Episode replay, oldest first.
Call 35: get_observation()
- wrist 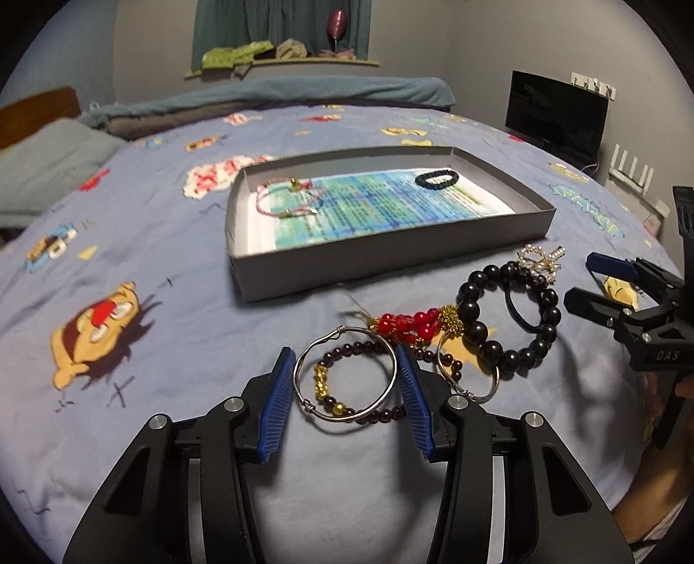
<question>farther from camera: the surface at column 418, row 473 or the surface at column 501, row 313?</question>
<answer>the surface at column 501, row 313</answer>
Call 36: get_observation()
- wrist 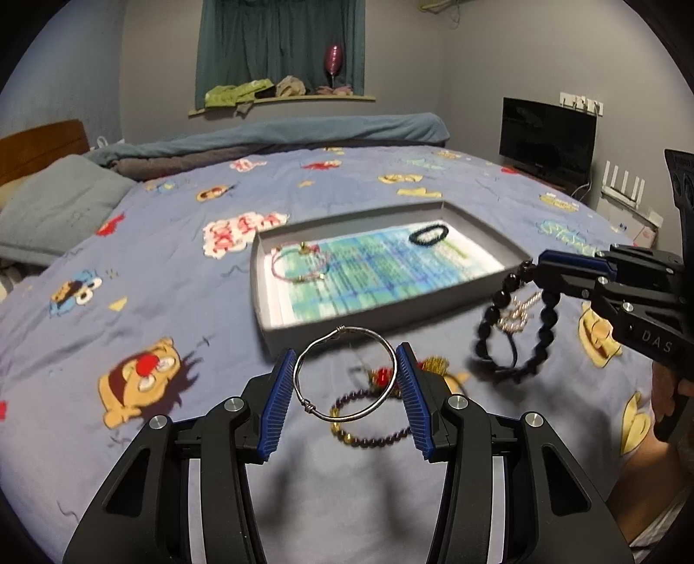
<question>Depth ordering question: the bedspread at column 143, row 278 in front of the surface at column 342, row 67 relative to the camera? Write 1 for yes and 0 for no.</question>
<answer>1</answer>
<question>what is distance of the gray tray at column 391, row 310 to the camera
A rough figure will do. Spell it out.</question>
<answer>twenty-one centimetres</answer>
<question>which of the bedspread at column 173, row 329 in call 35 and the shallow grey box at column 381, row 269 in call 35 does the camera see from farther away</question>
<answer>the shallow grey box</answer>
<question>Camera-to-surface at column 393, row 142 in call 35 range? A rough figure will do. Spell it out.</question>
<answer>forty-six centimetres</answer>
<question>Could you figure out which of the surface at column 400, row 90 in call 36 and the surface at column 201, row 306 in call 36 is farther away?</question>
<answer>the surface at column 400, row 90 in call 36</answer>
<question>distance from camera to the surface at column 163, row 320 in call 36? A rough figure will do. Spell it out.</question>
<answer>twenty-four centimetres</answer>
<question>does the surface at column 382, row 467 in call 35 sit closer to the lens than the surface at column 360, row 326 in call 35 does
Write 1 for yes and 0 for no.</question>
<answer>1</answer>
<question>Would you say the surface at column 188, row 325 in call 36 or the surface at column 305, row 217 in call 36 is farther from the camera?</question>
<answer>the surface at column 305, row 217 in call 36</answer>
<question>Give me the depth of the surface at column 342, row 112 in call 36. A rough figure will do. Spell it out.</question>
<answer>two hundred one centimetres</answer>
